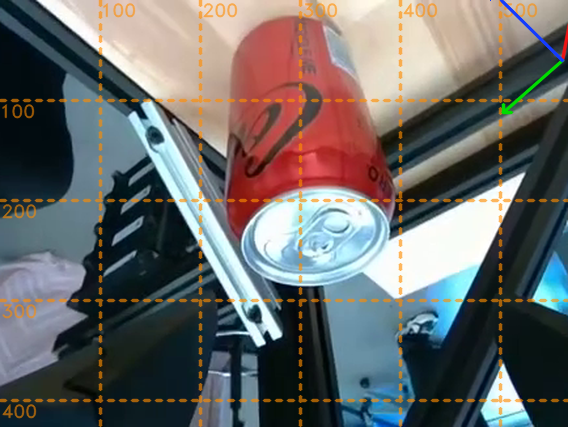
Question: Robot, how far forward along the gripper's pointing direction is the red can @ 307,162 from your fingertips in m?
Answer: about 0.041 meters

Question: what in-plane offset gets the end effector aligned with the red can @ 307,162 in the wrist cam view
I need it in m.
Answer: left: 0.014 meters and up: 0.030 meters

